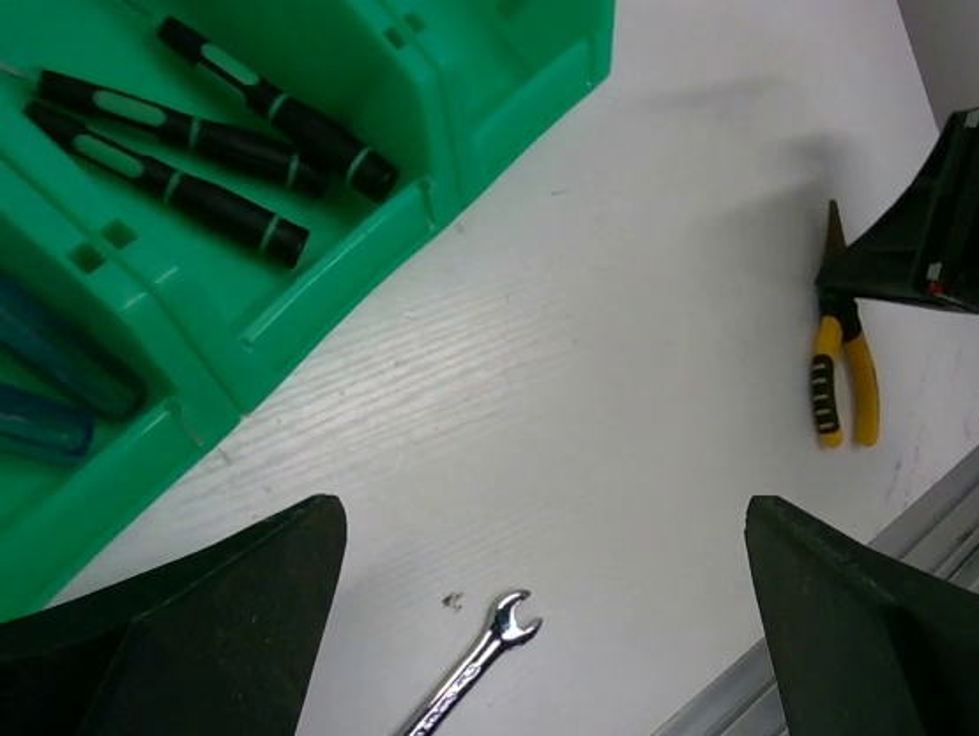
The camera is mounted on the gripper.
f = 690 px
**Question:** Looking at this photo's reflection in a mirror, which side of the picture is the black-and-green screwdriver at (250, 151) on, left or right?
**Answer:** right

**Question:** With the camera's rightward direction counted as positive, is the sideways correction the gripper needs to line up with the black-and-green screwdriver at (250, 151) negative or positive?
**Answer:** negative

